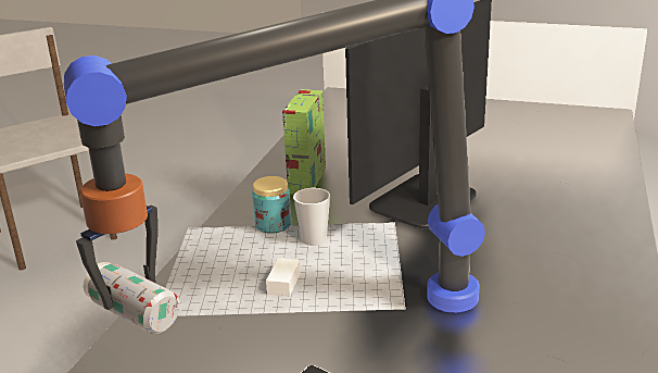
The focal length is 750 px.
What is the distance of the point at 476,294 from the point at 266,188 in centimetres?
49.6

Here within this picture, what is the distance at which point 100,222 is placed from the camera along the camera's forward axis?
40.84 inches

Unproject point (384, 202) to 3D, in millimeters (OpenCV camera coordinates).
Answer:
(126, 37, 1689)

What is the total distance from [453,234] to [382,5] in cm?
40.8

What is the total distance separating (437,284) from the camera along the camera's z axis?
134.7cm

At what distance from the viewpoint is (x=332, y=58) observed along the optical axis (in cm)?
239.6

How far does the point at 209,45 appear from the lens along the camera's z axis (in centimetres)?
101.1

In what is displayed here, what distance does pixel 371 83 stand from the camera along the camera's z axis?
143.1cm

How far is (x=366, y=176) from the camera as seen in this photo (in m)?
1.501

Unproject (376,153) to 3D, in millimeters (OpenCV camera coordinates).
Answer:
(95, -65, 1506)

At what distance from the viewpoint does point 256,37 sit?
1022 mm

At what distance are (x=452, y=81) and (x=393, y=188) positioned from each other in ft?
2.077

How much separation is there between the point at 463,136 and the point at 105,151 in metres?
0.541

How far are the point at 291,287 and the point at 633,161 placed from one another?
990mm

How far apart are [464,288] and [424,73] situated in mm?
480

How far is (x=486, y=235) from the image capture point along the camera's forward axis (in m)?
1.562

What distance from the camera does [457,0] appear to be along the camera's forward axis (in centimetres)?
107.5

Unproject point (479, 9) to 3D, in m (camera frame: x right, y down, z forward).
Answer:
(0.337, -0.397, 1.664)
